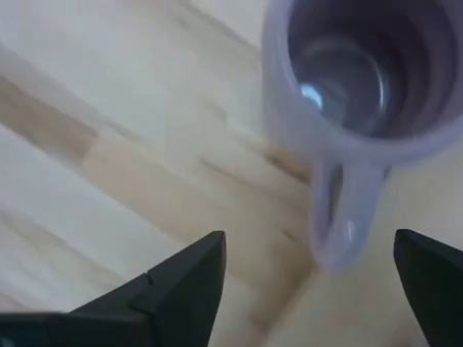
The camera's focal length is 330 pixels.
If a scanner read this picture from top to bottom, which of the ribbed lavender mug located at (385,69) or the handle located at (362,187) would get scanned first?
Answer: the ribbed lavender mug
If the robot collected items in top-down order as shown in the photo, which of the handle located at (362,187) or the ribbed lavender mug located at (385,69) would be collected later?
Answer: the handle
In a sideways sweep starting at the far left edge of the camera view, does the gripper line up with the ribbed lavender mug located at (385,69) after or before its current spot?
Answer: after
